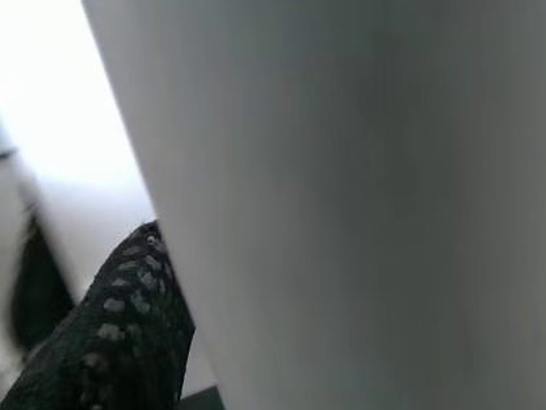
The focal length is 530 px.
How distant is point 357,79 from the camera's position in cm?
3.9

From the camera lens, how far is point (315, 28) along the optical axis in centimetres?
3.8

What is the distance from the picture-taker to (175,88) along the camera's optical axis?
4.8 cm

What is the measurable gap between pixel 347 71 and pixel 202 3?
0.044ft

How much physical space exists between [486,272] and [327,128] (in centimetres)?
1.9

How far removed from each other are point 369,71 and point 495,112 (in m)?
0.010

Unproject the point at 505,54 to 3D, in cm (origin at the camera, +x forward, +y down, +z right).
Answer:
(3.8, -1.1, 1.7)

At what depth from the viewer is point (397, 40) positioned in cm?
3.8

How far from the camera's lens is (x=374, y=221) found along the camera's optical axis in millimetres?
45

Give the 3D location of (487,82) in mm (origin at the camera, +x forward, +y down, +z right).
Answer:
(39, -9, 16)

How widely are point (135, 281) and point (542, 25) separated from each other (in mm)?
56

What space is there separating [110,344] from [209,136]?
3.0 cm

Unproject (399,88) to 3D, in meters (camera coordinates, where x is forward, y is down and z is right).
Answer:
(0.039, -0.009, 0.010)

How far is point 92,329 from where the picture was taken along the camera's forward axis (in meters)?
0.064

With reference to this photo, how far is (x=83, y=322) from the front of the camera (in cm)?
6.5

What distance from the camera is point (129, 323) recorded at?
66 millimetres

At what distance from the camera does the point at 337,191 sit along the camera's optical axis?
1.73 inches
